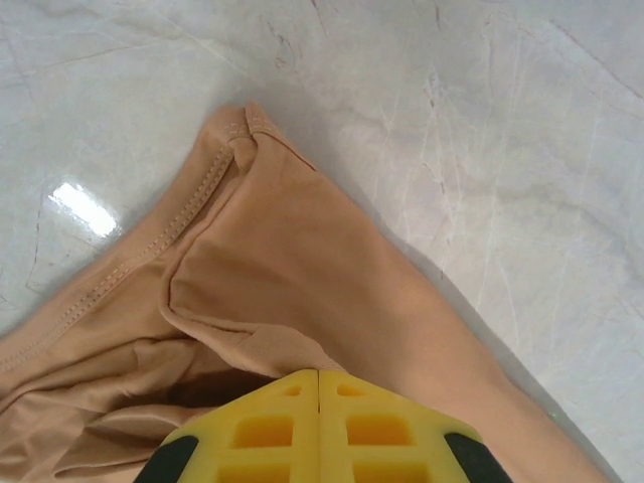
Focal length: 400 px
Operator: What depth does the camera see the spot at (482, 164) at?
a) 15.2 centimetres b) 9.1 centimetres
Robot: a
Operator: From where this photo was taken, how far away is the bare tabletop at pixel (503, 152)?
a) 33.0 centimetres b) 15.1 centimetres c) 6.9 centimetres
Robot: b
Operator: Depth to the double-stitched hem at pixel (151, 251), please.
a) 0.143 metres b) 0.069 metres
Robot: a
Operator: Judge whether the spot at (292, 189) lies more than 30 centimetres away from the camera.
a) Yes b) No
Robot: b
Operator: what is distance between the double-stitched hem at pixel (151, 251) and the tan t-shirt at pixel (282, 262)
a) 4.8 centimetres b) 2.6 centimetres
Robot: a
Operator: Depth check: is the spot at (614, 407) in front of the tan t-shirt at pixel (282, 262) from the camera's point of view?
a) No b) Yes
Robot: a
